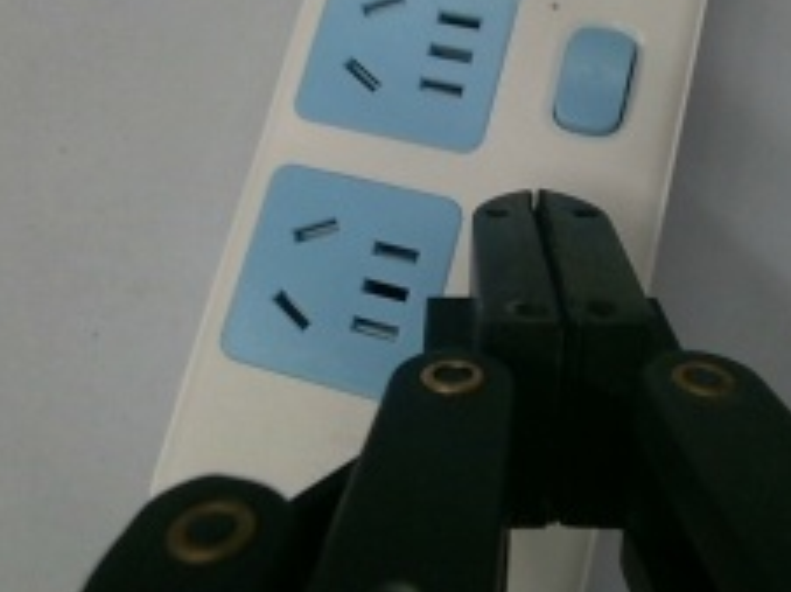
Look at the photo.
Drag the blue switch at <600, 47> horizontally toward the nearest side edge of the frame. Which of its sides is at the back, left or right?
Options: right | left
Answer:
left
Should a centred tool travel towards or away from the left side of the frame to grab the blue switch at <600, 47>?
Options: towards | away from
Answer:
away from
